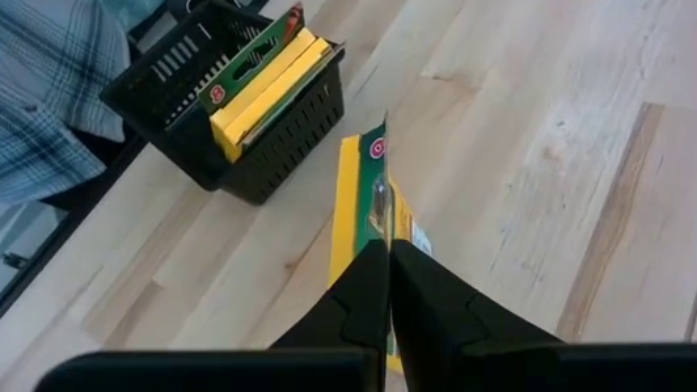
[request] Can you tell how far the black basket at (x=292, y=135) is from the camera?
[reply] That's 255 millimetres.
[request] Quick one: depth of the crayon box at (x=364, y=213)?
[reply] Its depth is about 134 millimetres.
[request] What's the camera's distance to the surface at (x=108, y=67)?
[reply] The depth is 913 millimetres.
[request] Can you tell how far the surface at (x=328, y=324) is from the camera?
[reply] Approximately 66 millimetres.
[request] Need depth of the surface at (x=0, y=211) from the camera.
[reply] Maybe 1798 millimetres.
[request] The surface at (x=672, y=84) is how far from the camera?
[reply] The depth is 227 millimetres.
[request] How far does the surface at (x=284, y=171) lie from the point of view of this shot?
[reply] I'd estimate 270 millimetres.
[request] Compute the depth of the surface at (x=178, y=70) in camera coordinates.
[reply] It's roughly 333 millimetres from the lens.
